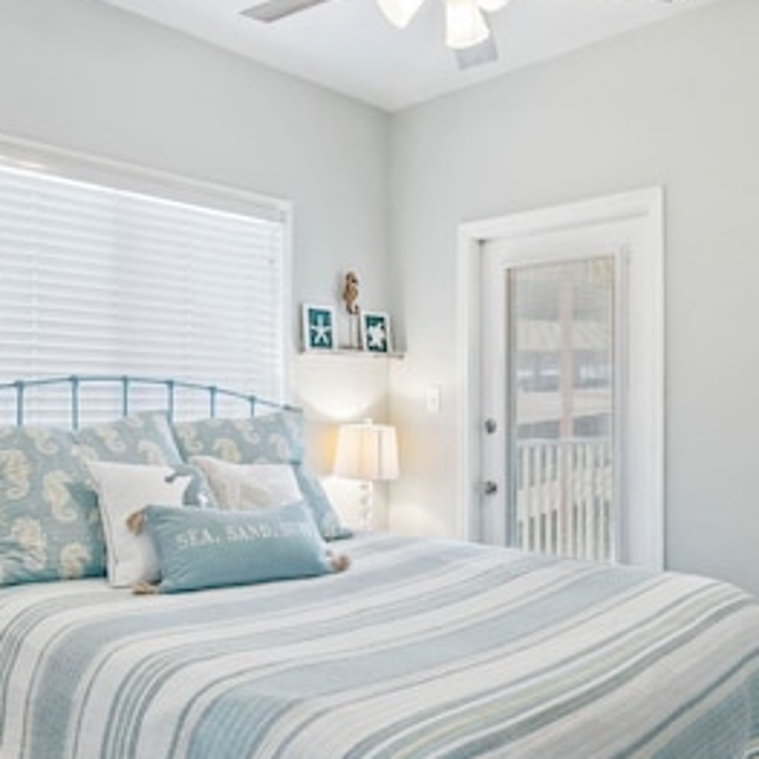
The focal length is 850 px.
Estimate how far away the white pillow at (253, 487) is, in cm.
266.2
